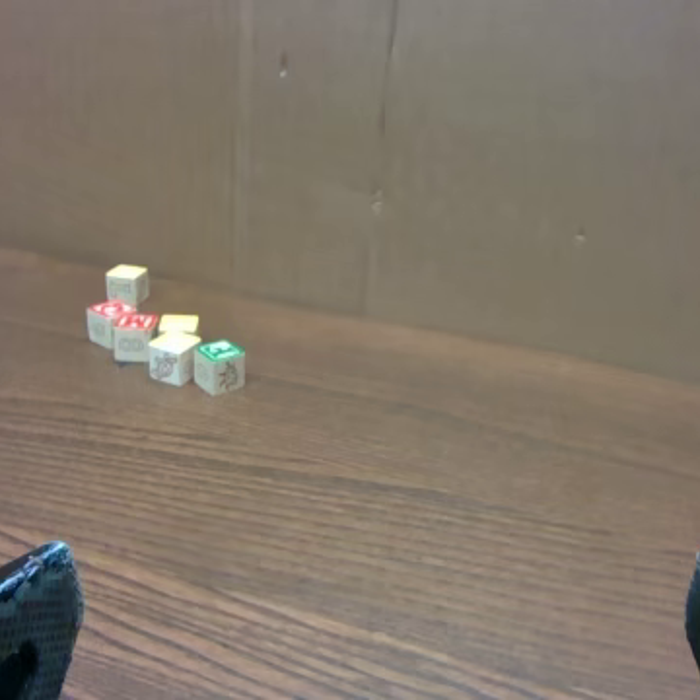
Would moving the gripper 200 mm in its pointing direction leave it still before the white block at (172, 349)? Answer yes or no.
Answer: Yes
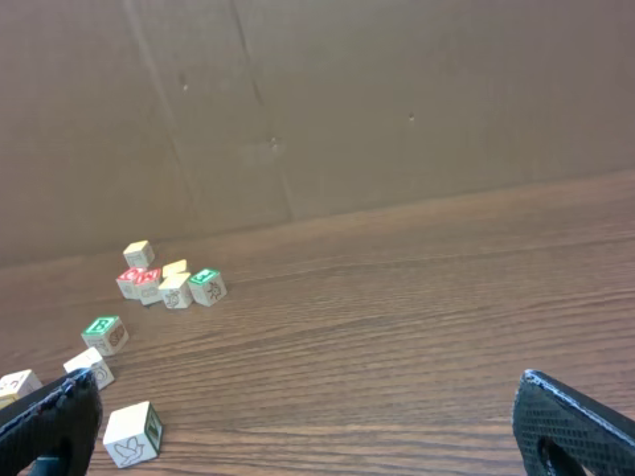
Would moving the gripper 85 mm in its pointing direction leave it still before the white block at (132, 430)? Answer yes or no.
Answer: Yes
